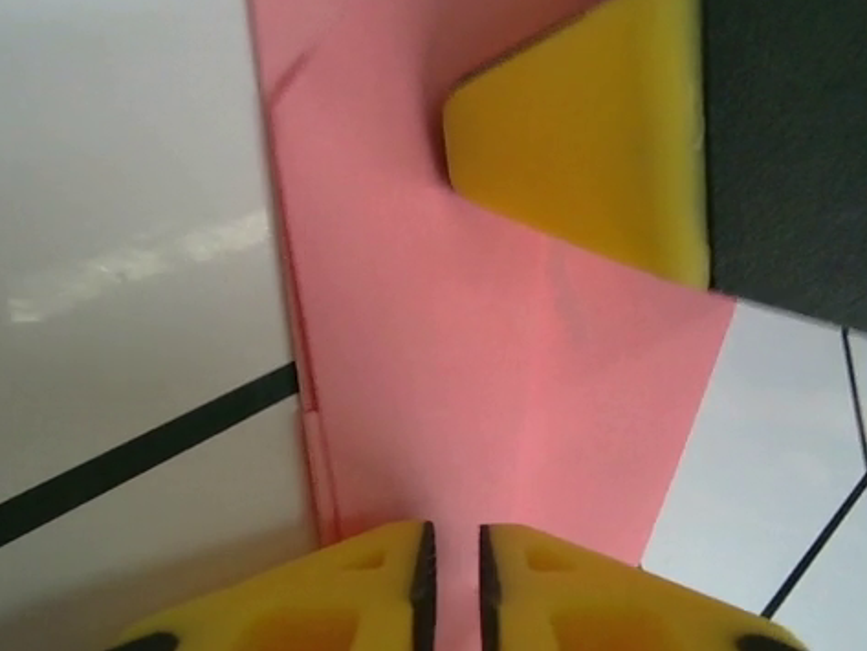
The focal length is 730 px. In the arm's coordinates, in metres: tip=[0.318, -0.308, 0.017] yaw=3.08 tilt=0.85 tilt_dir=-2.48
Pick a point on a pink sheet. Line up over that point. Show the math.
Pink sheet: pixel (497, 375)
Going straight down, the gripper lands at: (412, 540)
Offset right in the image ≈ 0.016 m
Offset up in the image ≈ 0.023 m
Image right, in the arm's axes = (cos(yaw), sin(yaw)) = (cos(3.08), sin(3.08)) = (-0.998, 0.062)
Image up, in the arm's axes = (-sin(yaw), cos(yaw)) = (-0.062, -0.998)
Move = offset right * image right + offset up * image up = 0.016 * (-0.998, 0.062) + 0.023 * (-0.062, -0.998) = (-0.017, -0.022) m
Goal = tip + move = (0.318, -0.308) + (-0.017, -0.022) = (0.301, -0.330) m
Length of the move = sqrt((-0.017)^2 + (-0.022)^2) = 0.028 m
Lined up before the move (within 0.02 m)? 0.028 >= 0.02, so no
